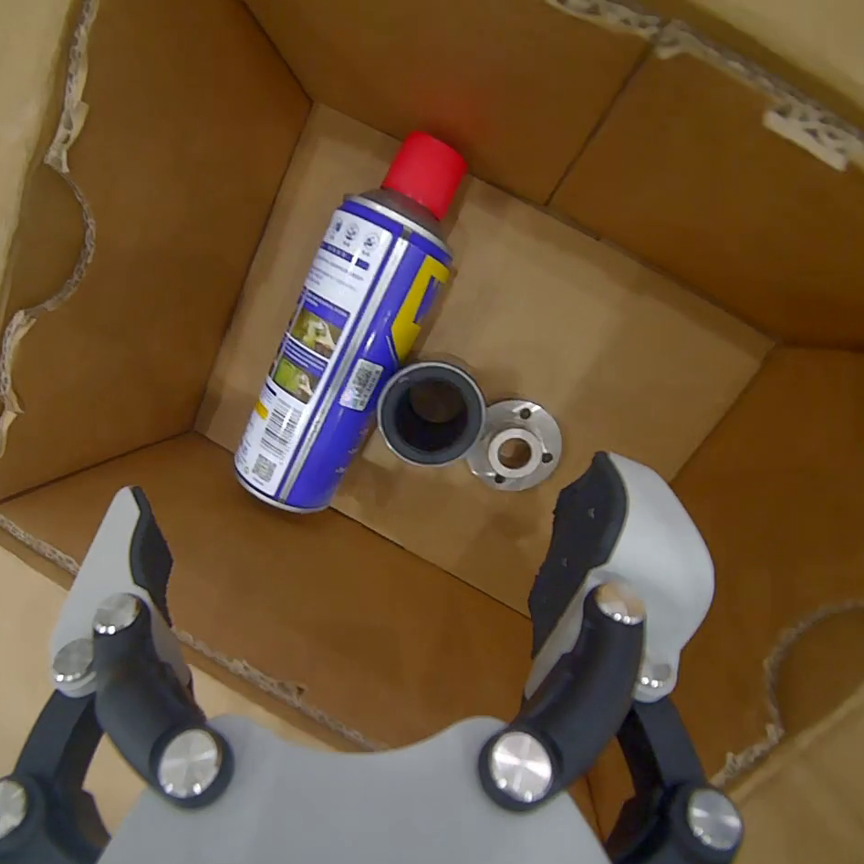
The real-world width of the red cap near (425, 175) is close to 3 cm.
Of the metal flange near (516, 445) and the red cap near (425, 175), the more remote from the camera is the metal flange.
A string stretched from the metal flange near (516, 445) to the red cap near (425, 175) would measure 15 cm.
